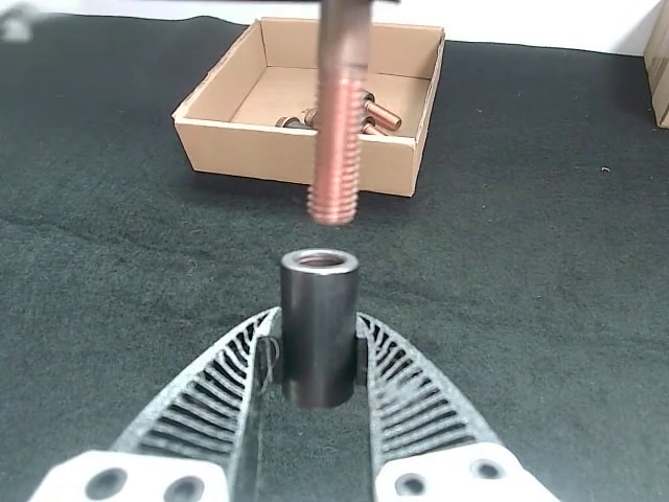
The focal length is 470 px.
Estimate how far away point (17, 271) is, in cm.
28.0
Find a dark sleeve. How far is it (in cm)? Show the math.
Position in the image: (319, 288)
Endpoints: (319, 249), (319, 407)
Span in the image = 407 - 249 = 158 px
True span ≈ 4.0 cm
Distance = focal length × true span / span in the image = 470 × 4.0 / 158 = 11.9 cm
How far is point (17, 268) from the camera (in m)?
0.28
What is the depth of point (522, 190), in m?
0.31
